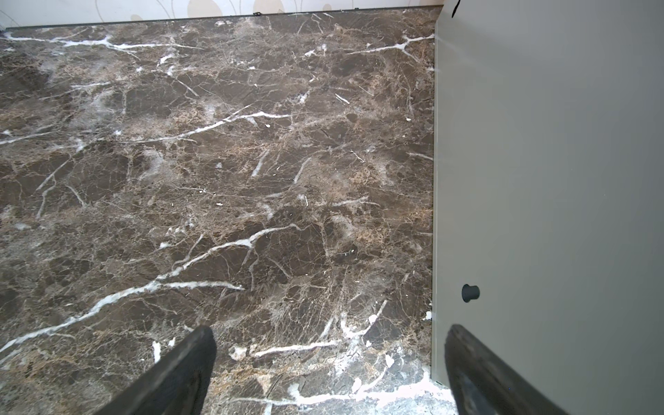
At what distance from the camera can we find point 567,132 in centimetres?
14.3

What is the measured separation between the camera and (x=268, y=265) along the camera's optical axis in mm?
258

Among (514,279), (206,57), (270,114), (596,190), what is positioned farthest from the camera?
(206,57)

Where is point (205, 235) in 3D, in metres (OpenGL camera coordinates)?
(-0.140, -0.030, -0.263)

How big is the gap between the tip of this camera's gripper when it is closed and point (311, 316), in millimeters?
161

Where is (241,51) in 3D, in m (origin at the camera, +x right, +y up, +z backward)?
(-0.138, 0.231, -0.368)

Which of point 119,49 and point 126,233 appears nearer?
point 126,233

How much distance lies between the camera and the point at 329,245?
27.2 centimetres

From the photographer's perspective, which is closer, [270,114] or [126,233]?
[126,233]

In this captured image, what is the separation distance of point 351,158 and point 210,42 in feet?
0.95

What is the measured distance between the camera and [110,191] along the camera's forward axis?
27.1 centimetres

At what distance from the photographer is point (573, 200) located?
0.13 meters

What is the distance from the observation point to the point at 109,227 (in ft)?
0.84

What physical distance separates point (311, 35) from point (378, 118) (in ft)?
0.62

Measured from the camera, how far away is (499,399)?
0.07 m

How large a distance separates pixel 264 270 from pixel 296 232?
5.3cm

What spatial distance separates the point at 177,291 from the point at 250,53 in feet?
1.10

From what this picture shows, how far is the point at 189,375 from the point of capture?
7.8 cm

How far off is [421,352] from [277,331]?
14.9cm

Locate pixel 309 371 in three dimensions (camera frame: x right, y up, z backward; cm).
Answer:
(-1.9, -14.9, -22.7)

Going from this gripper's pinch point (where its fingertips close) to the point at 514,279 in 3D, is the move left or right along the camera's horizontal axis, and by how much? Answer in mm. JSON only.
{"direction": "right", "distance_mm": 130}

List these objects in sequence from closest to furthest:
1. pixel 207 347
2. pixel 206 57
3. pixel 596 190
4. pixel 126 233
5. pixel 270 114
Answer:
pixel 207 347 < pixel 596 190 < pixel 126 233 < pixel 270 114 < pixel 206 57

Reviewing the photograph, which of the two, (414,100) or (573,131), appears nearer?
(573,131)

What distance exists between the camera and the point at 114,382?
210 millimetres

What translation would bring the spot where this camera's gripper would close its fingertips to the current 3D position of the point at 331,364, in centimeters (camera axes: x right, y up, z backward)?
(0.3, -9.4, -13.6)

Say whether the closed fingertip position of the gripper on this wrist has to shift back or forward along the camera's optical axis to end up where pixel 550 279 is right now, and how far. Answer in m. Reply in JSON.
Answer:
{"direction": "forward", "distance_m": 0.043}

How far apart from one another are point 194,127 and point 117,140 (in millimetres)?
93
